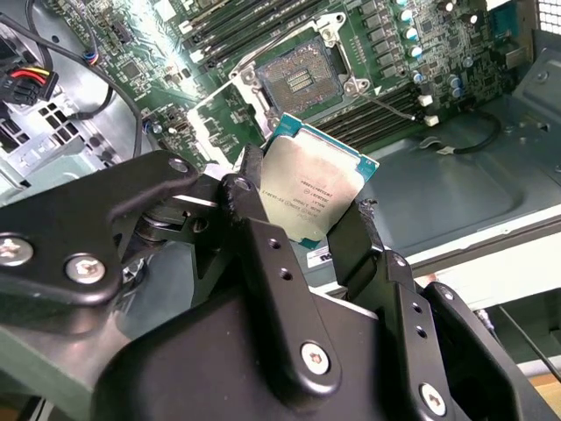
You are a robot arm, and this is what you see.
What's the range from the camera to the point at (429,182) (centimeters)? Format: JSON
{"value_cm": 26.6}
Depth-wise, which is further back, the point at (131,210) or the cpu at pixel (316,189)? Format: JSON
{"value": "cpu at pixel (316,189)"}
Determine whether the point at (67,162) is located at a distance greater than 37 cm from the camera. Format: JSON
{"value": false}
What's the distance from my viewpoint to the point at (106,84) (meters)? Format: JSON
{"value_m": 0.307}
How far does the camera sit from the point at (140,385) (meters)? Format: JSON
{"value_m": 0.051}
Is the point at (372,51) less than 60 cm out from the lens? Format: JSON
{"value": true}
